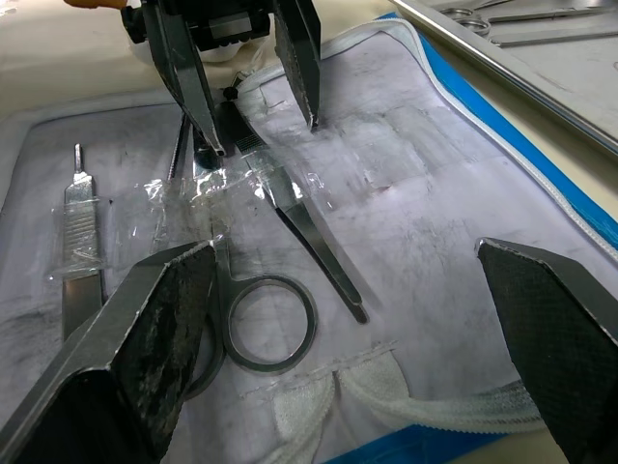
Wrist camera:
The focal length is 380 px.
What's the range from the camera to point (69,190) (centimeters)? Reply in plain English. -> Point (69,190) has a depth from the camera of 12.4cm.
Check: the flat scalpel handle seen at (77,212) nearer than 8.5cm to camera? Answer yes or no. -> No
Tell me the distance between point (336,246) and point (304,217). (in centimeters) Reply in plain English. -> Going straight from point (336,246) to point (304,217) covers 1.3cm.
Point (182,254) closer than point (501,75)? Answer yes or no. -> Yes
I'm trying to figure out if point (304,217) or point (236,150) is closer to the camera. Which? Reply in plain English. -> Between point (304,217) and point (236,150), the one more in the foreground is point (304,217).
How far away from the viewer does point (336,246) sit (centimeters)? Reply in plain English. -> Looking through the camera, point (336,246) is about 11.0cm away.
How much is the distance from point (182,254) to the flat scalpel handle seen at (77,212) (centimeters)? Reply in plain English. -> Point (182,254) and the flat scalpel handle seen at (77,212) sit about 5.0cm from each other.
